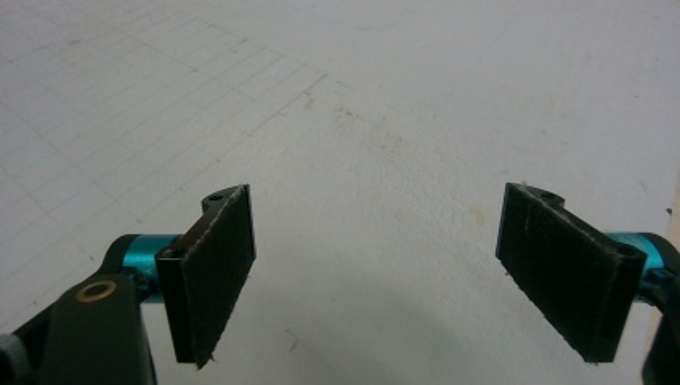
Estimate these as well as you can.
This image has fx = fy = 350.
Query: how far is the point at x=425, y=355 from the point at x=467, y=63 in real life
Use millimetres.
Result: That's roughly 193 mm.
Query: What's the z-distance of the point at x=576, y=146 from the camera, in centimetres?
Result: Maybe 18.8 cm.
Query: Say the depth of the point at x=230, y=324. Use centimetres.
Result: It's 13.3 cm away.
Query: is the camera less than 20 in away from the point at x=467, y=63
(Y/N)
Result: Y
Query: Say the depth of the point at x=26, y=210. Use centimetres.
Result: I'd say 16.7 cm.
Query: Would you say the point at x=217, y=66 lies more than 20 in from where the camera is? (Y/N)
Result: N
